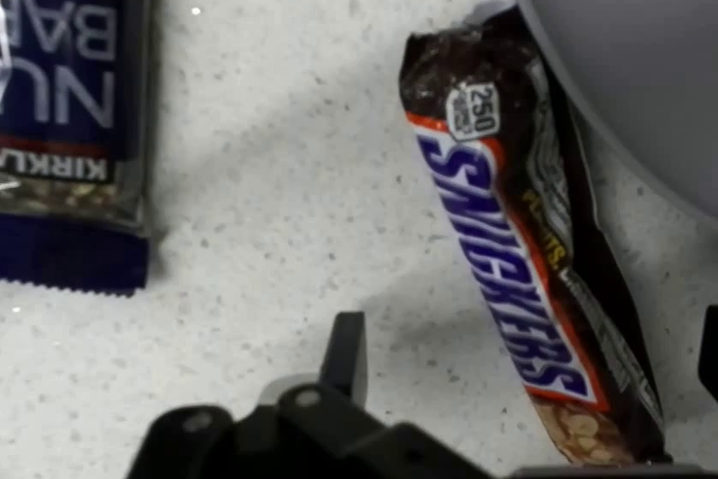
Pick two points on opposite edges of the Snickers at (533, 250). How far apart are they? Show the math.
Real size ≈ 3.5 cm
Opposite edges: (473, 274), (596, 225)
Apparent size = √((596 − 473)² + (274 − 225)²) = 132 px
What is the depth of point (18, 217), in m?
0.14
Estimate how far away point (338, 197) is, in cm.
16.1
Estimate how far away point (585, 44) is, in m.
0.14
